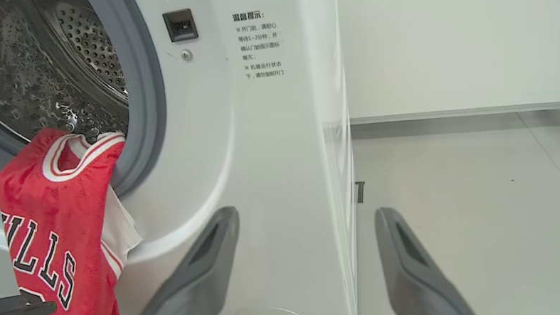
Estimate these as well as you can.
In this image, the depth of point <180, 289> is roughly 0.074 metres.
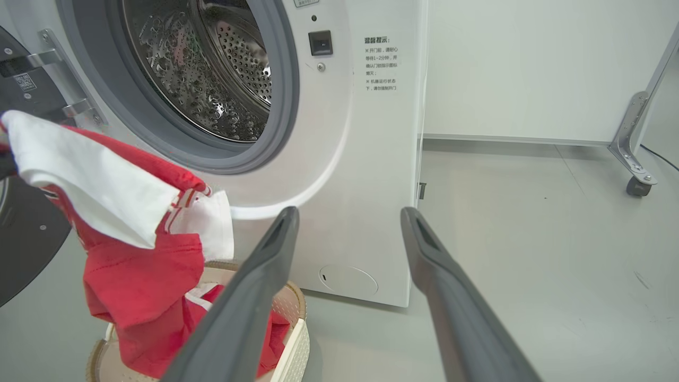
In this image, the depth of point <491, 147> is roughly 0.865 metres.
